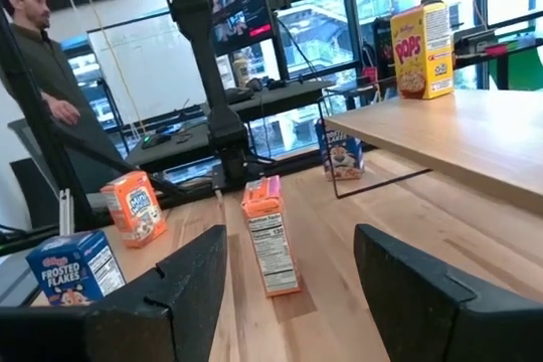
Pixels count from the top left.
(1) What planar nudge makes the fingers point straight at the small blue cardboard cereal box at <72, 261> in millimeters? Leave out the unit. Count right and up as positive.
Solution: (-215, -147)
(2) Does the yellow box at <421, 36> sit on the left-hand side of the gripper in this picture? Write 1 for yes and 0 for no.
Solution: 0
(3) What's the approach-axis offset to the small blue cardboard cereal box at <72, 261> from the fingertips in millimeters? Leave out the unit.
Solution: 199
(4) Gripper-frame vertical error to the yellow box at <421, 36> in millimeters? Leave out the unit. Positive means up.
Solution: +85
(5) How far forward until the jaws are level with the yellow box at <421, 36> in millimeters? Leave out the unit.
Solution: 388
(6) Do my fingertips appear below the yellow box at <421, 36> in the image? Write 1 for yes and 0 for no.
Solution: 1
